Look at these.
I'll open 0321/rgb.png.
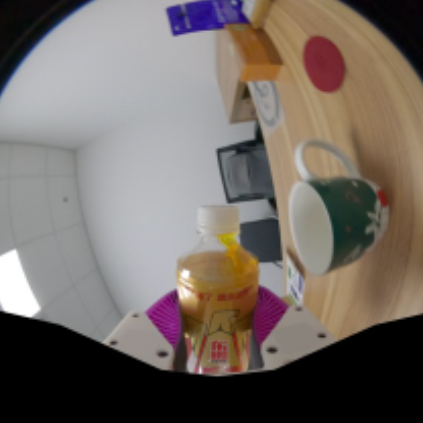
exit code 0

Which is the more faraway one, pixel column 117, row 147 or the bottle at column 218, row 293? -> pixel column 117, row 147
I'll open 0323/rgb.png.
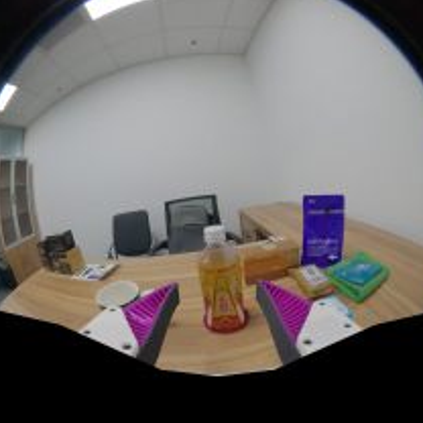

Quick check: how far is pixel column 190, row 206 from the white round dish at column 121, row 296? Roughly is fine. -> 3 ft
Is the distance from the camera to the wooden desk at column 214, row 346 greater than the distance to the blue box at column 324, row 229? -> no
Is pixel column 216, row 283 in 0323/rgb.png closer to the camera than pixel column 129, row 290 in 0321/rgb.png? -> yes
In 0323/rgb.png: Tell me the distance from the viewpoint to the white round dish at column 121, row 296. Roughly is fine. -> 1 ft
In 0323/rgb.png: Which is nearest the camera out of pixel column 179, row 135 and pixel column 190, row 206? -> pixel column 190, row 206
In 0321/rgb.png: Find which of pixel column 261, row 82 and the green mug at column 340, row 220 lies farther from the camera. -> pixel column 261, row 82
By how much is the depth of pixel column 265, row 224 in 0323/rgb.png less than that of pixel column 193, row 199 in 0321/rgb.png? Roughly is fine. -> 2 ft
